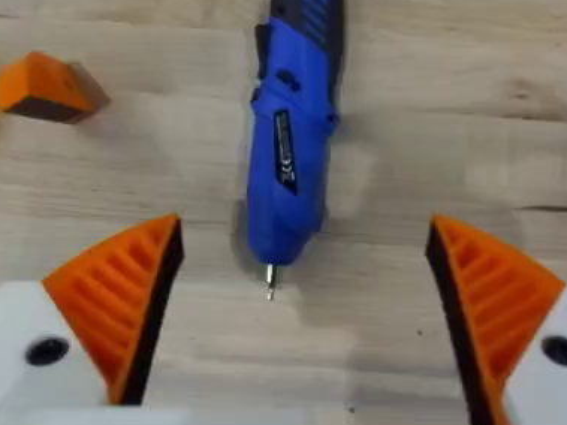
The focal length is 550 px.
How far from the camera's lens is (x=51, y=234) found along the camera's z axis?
0.384m

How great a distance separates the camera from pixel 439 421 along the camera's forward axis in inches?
15.13

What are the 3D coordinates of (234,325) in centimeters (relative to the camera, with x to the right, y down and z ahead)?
(-3.4, 7.8, 38.4)

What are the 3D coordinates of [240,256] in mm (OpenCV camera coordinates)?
(-30, 30, 380)

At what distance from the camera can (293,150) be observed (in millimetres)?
330

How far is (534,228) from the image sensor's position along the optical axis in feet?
1.214

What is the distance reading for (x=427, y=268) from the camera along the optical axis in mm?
374

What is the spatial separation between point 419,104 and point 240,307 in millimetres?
186

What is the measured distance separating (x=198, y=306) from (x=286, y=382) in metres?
0.081

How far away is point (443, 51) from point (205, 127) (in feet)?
0.552

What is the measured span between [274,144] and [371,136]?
7.7 cm

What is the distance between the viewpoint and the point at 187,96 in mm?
372

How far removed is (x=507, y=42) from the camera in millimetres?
360

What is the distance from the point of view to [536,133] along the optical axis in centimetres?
36.5

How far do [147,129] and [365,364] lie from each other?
0.221 metres

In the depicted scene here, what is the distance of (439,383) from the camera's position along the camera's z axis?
0.382m

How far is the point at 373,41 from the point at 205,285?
7.95 inches

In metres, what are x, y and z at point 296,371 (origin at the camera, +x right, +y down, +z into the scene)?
(0.009, 0.111, 0.385)
